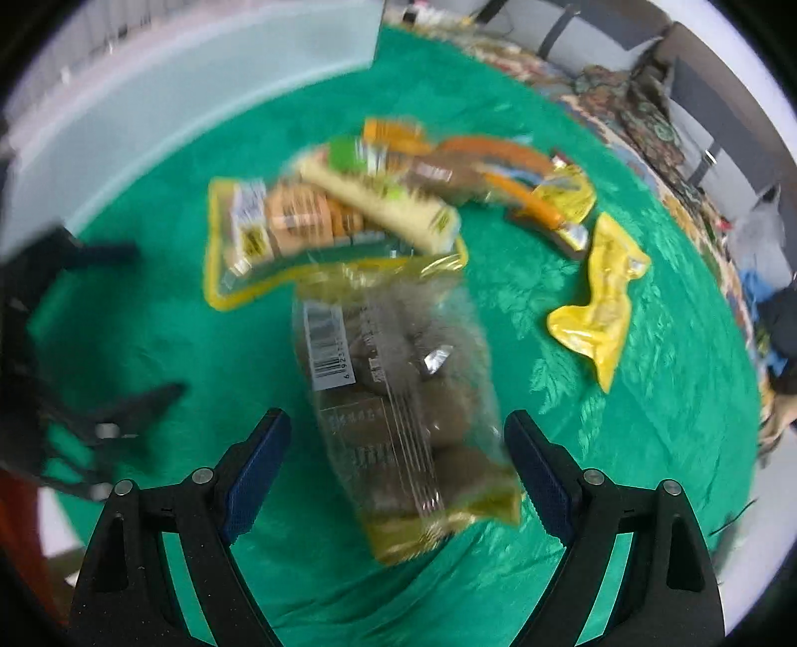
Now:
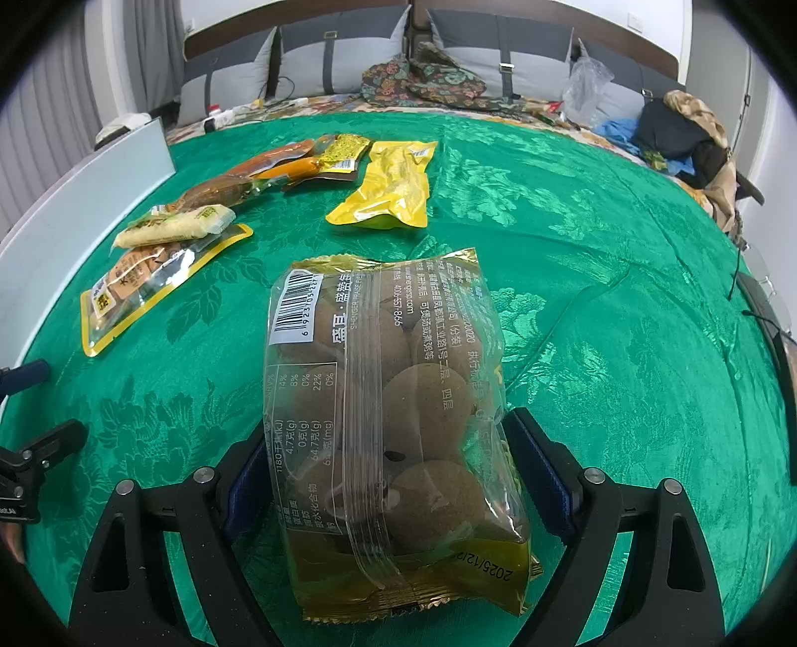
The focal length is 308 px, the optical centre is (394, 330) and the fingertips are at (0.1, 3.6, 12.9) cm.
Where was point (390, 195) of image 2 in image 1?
[603, 334]
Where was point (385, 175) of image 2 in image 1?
[602, 282]
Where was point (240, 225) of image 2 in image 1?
[458, 243]
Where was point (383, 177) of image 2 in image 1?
[603, 288]
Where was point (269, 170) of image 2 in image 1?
[505, 180]
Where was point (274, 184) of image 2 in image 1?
[503, 204]
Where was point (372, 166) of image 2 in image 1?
[595, 259]
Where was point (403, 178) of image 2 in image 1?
[617, 305]
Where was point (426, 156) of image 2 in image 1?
[637, 272]
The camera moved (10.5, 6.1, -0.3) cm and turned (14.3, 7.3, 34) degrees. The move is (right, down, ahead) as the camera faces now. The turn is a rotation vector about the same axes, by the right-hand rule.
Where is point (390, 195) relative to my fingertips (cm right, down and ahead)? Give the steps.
In image 1: (603, 334)
Lens distortion: too large to triangulate
Depth: about 18.2 cm
Right of the camera: about -0.2 cm
Down from the camera: about -8.5 cm
From the fingertips = (right, down, depth) - fingertips = (-0.2, -8.5, 18.2) - (0.1, 3.6, 12.9) = (-0.3, -12.1, 5.3) cm
Would the fingertips close on that exact spot? no
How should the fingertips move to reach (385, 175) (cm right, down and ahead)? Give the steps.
In image 1: (602, 282)
Lens distortion: too large to triangulate
Depth: about 21.8 cm
Right of the camera: about -0.7 cm
Down from the camera: about -12.0 cm
From the fingertips = (right, down, depth) - fingertips = (-0.7, -12.0, 21.8) - (0.1, 3.6, 12.9) = (-0.8, -15.6, 8.9) cm
Would the fingertips close on that exact spot? no
